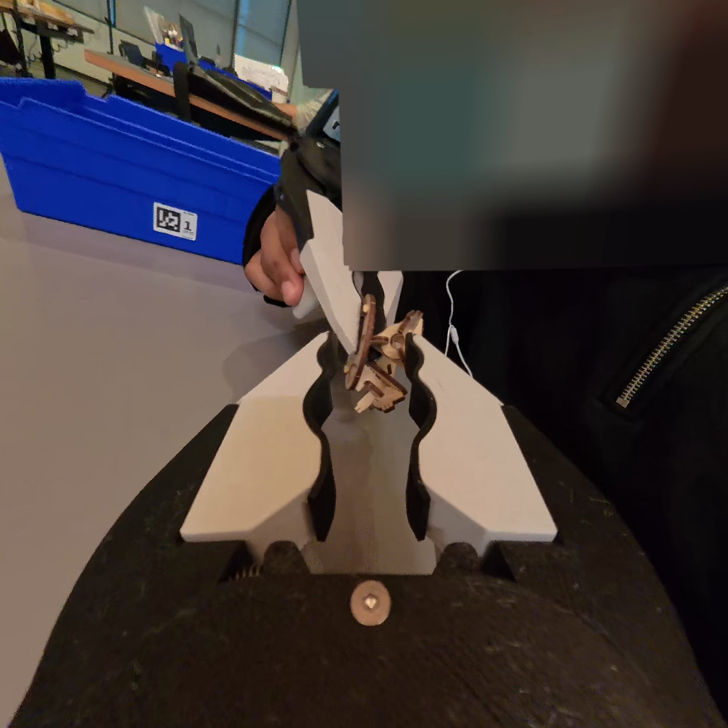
(1) Which is at a greater distance from the camera, the blue bin @ (x=121, y=170) or the point at (x=61, y=594)?
Solution: the blue bin @ (x=121, y=170)
(2) Estimate the true distance between the point at (x=521, y=293) and the blue bin @ (x=121, y=170). (Unit: cm)
Solution: 38.5 centimetres
(3) How far does the camera sit from the point at (x=313, y=287)? (Unit: cm)
Solution: 20.5 centimetres
(4) I want to know how far the point at (x=323, y=135) is from the camera. (Unit: cm)
Solution: 23.6 centimetres
(5) From the camera, how far is the point at (x=105, y=541)? (Unit: cm)
Solution: 6.4 centimetres
(6) the point at (x=325, y=337) or the point at (x=42, y=280) nearer to camera
Solution: the point at (x=325, y=337)
